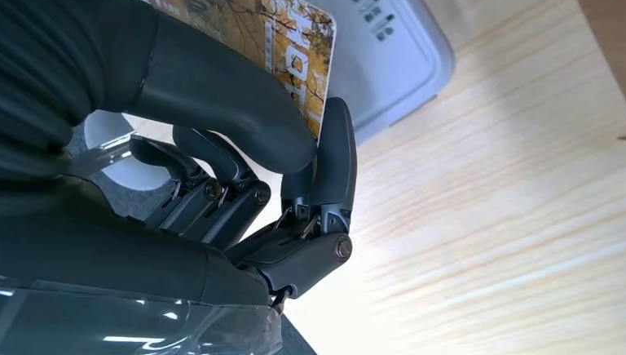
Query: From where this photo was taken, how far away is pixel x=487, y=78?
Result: 15 cm
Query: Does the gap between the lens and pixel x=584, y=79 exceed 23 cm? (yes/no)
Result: no
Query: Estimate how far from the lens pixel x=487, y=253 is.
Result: 18 cm
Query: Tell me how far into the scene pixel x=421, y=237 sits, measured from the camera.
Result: 19 cm
